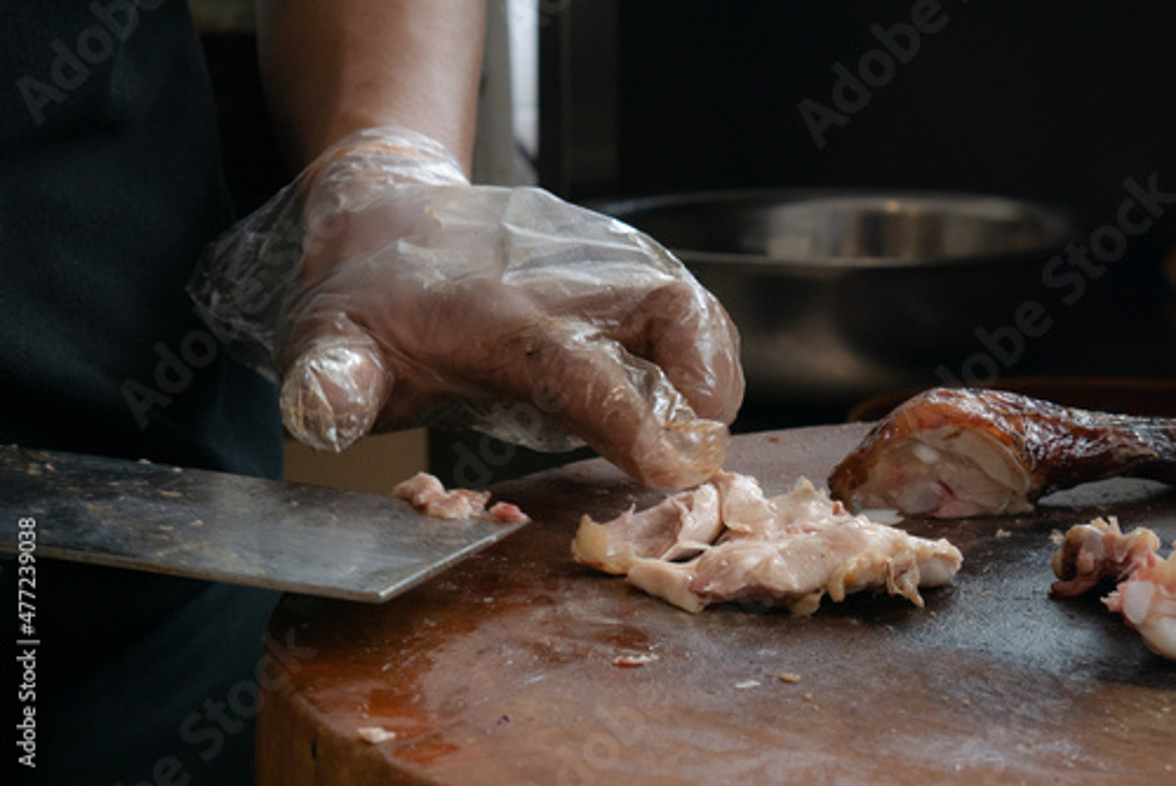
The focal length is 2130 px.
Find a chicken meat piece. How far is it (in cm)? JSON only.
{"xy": [770, 554], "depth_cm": 71.3}
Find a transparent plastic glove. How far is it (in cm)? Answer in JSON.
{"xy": [471, 314], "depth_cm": 77.0}
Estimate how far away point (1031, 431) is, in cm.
79.0
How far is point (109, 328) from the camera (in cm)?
81.3
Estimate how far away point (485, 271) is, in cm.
77.5
